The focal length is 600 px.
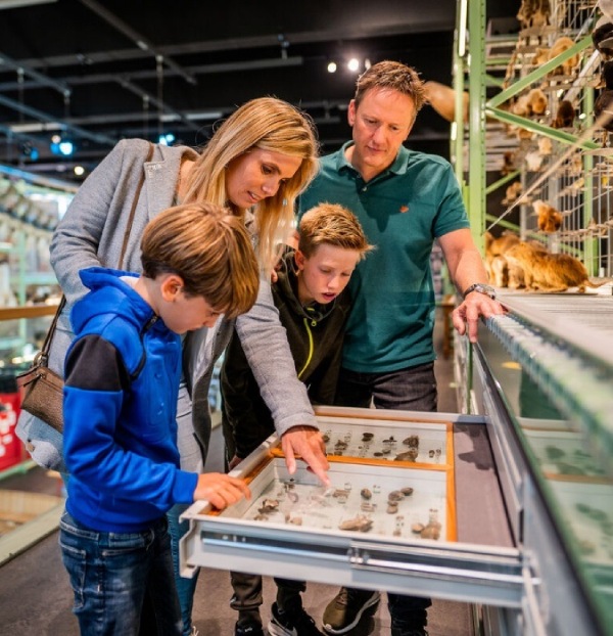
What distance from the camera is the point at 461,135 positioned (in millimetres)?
4609

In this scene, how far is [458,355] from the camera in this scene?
5570 millimetres

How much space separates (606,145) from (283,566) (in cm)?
219

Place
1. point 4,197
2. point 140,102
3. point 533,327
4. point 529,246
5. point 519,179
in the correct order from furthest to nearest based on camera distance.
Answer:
point 140,102
point 519,179
point 4,197
point 529,246
point 533,327

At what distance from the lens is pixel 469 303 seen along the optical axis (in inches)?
60.5

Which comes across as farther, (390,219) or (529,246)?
(529,246)

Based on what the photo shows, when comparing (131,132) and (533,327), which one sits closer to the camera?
(533,327)

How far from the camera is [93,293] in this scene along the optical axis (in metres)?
1.21

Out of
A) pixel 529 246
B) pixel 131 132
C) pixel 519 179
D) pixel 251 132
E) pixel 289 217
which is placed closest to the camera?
pixel 251 132

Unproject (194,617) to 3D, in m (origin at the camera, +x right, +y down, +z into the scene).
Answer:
(-0.43, 1.15, 2.33)

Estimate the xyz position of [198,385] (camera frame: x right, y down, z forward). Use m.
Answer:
(-0.27, 0.17, 1.54)

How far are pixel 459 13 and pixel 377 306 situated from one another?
9.10ft

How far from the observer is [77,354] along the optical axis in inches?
43.6

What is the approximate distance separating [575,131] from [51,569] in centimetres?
340

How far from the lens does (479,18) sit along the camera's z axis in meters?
2.92

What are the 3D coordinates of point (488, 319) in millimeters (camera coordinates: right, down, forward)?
(393, 3, 1305)

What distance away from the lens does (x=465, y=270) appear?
6.18 ft

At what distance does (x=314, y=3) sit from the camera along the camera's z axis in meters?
6.02

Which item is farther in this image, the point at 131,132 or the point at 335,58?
the point at 131,132

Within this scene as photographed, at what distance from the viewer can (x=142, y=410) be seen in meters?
1.21

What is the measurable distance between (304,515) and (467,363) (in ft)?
6.89

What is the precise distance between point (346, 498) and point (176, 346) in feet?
1.57

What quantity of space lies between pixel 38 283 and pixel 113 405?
7.15 metres
